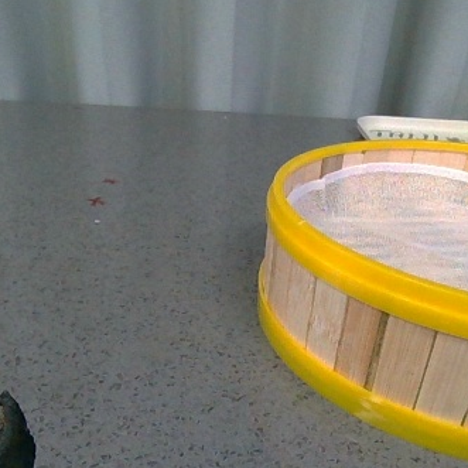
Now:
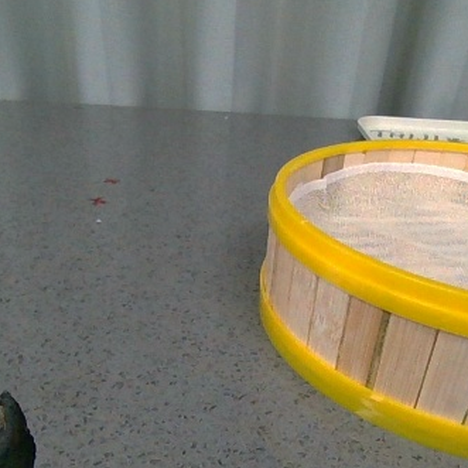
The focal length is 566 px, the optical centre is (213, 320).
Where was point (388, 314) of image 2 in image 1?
[386, 315]
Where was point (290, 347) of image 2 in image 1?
[288, 348]
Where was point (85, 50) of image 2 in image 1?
[84, 50]
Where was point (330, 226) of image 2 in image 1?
[328, 227]
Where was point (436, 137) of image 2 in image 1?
[435, 137]
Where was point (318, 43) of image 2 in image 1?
[318, 42]
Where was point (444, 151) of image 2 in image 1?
[444, 151]
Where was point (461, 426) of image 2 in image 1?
[460, 427]
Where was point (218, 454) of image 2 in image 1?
[216, 456]
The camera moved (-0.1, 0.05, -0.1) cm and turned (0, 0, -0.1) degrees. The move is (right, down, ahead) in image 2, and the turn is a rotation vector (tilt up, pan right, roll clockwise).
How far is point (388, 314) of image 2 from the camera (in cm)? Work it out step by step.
In image 1: (386, 315)
Lens distortion: small
Without the rotation = (386, 315) rotated by (0, 0, 0.1) degrees = (386, 315)
Disparity in x = 386 − 388 = -2 px, too small to triangulate
Estimated depth ≈ 20.7 cm
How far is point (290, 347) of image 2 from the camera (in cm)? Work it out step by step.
In image 1: (288, 348)
Lens distortion: small
Without the rotation = (288, 348) rotated by (0, 0, 0.1) degrees = (288, 348)
Disparity in x = 288 − 290 = -2 px, too small to triangulate
Estimated depth ≈ 25.6 cm
